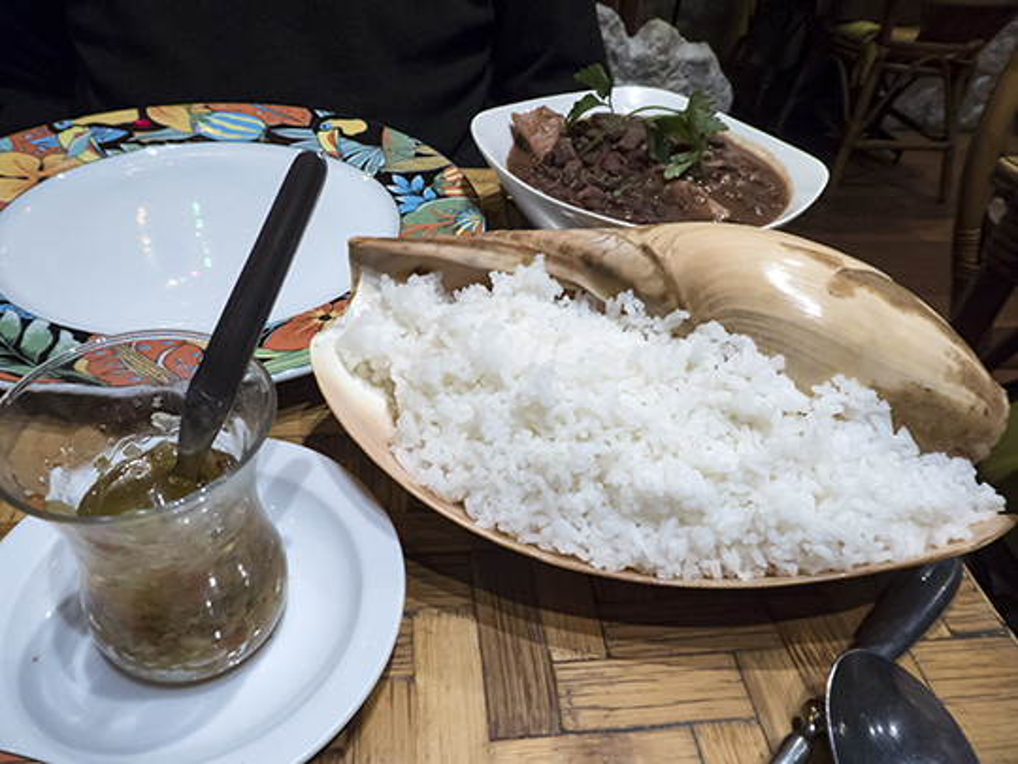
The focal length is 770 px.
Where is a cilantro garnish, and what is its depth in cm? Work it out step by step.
Pixel: (656, 125)
Edge pixels: (577, 78), (706, 146)
Size in the image = √((706 − 577)² + (146 − 78)²) = 146 px
Real size ≈ 7.2 cm
Depth = focal length × real size ÷ size in the image = 770 × 7.2 ÷ 146 = 38.0 cm
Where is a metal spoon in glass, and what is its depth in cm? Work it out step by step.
Pixel: (219, 359)
Edge pixels: (117, 514), (321, 159)
Size in the image = √((321 − 117)² + (514 − 159)²) = 409 px
Real size ≈ 10.4 cm
Depth = focal length × real size ÷ size in the image = 770 × 10.4 ÷ 409 = 19.6 cm
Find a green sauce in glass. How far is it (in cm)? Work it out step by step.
Pixel: (147, 481)
Edge pixels: (78, 506), (232, 457)
Size in the image = √((232 − 78)² + (506 − 457)²) = 162 px
Real size ≈ 4.4 cm
Depth = focal length × real size ÷ size in the image = 770 × 4.4 ÷ 162 = 20.9 cm
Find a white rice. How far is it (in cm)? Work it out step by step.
Pixel: (647, 436)
Edge pixels: (336, 346), (992, 515)
Size in the image = √((992 − 336)² + (515 − 346)²) = 677 px
Real size ≈ 20.9 cm
Depth = focal length × real size ÷ size in the image = 770 × 20.9 ÷ 677 = 23.8 cm
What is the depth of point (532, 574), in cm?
24.5
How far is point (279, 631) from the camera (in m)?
0.220
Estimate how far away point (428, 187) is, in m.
0.377
